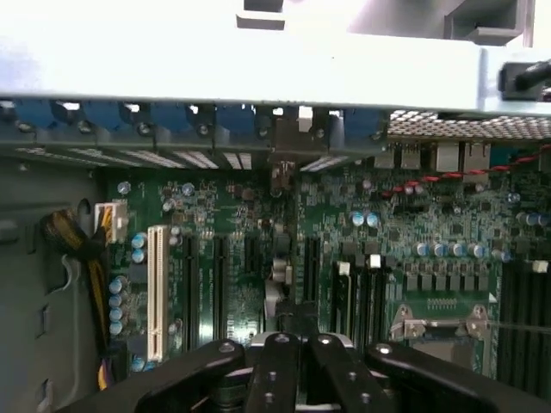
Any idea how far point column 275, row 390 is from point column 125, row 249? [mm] 177mm.
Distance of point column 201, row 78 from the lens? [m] 0.077m.
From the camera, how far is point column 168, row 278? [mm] 226mm.
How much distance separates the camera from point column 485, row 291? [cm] 24.1cm.
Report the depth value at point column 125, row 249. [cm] 22.3cm.
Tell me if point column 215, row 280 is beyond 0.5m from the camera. No.
